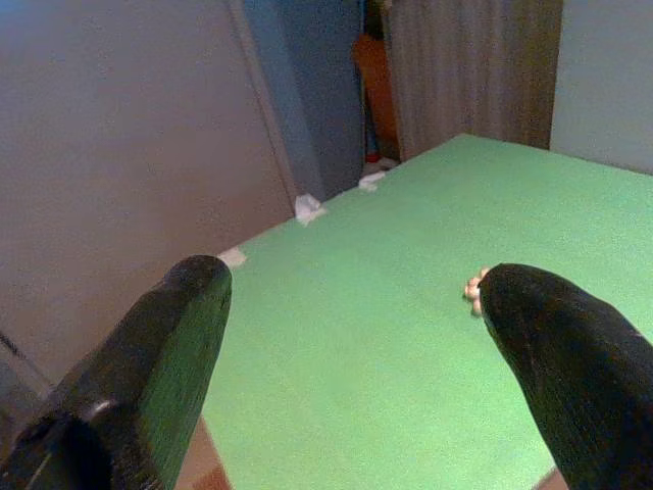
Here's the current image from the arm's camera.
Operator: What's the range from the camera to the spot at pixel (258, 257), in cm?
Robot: 56.0 cm
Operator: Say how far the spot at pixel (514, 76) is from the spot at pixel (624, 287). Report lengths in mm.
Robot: 515 mm
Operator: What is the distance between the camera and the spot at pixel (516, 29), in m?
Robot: 0.708 m
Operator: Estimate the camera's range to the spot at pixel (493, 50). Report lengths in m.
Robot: 0.756 m
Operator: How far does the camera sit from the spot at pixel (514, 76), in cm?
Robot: 74.9 cm
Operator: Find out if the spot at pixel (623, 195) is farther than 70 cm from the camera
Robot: no
